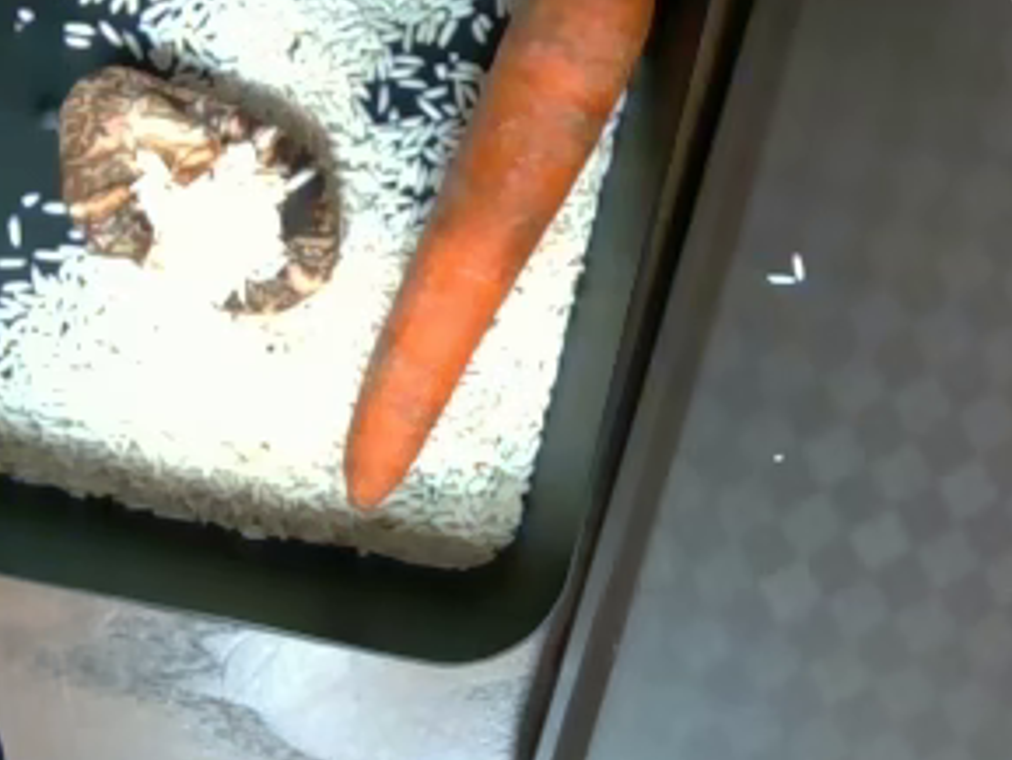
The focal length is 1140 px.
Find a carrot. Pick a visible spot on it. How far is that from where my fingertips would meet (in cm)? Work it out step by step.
Where the fingertips would meet: at (526, 726), depth ≈ 9.5 cm
Carrot: at (579, 26), depth ≈ 23.1 cm
Ahead = object depth - fingertip depth = 23.1 - 9.5 = 13.6 cm
Right of the fingertips ≈ 0.9 cm
Down from the fingertips ≈ -9.4 cm
Distance = √(ahead² + right² + down²) = √(13.6² + 0.9² + (-9.4)²) = 16.6 cm
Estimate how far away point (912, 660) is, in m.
0.281
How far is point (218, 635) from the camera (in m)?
0.273
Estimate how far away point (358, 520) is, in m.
0.266
